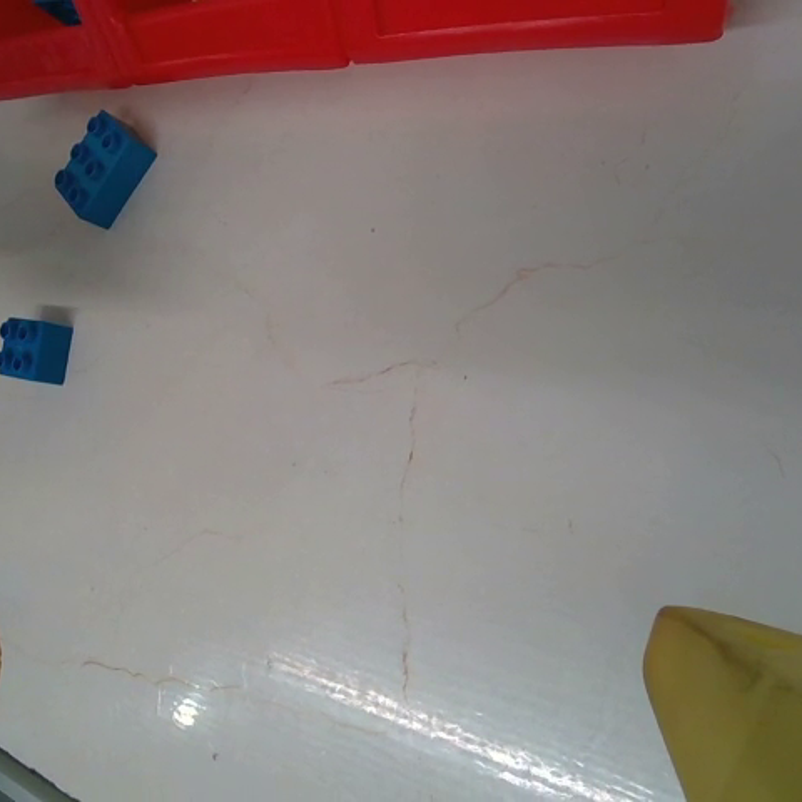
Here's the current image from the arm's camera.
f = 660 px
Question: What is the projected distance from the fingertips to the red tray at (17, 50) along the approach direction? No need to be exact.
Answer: About 31 cm

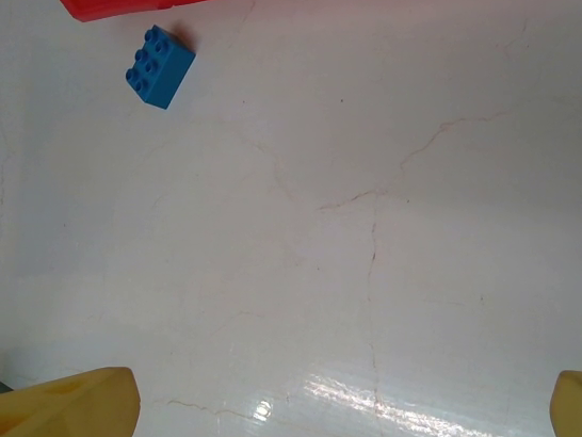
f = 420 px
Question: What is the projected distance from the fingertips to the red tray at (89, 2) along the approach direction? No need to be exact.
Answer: About 29 cm

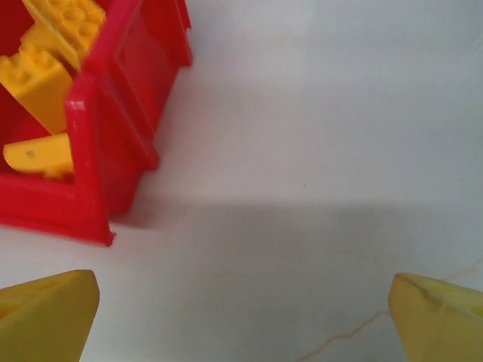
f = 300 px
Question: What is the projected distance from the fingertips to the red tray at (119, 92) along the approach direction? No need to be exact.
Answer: About 6 cm

